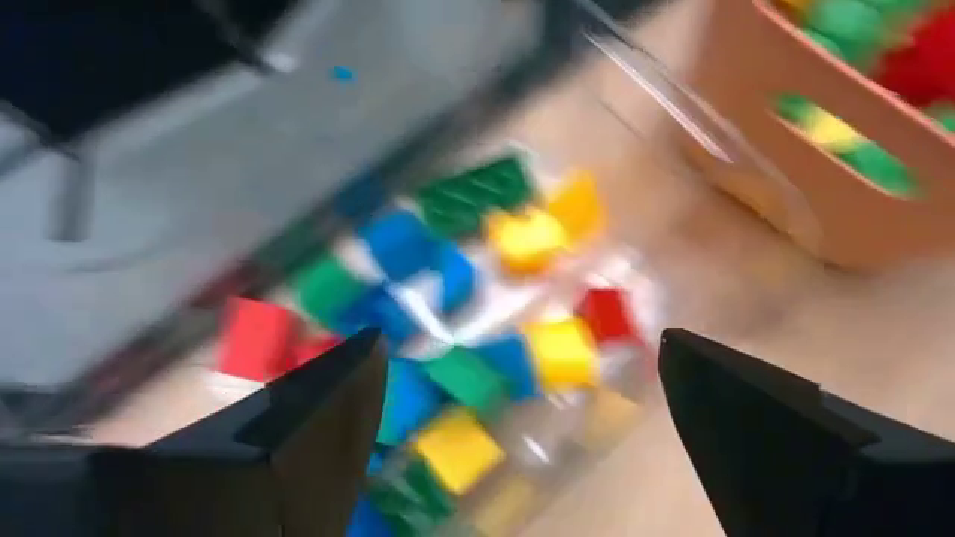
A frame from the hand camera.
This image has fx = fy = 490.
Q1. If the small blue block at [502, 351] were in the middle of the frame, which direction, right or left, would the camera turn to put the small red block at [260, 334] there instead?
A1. Left

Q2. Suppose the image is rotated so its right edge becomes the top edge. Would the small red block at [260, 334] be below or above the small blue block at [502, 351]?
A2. Below

